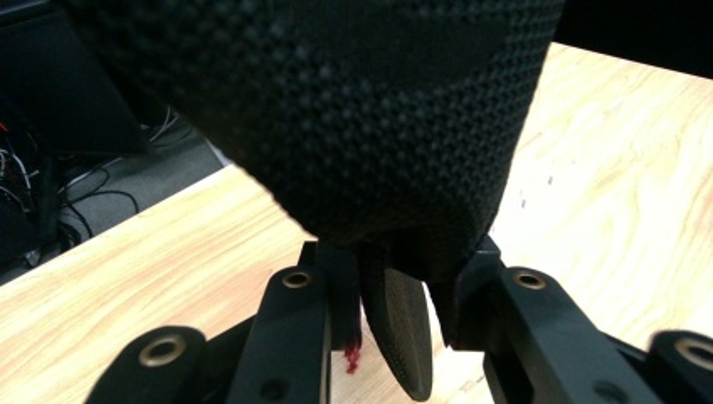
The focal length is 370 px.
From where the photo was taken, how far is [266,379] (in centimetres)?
5.1

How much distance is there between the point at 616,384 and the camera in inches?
2.00

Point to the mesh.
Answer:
(337, 108)

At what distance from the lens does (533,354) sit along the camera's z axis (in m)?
0.059

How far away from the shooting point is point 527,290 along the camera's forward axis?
0.235 feet

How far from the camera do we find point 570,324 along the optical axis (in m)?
0.063

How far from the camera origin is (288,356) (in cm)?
5.5

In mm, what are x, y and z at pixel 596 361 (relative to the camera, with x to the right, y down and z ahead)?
(36, 24, 55)

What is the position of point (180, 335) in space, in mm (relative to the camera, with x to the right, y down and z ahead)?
(-30, 22, 61)

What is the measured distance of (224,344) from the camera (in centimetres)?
6.6

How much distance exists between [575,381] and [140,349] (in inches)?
2.59

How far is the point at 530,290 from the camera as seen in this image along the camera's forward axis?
0.235 feet
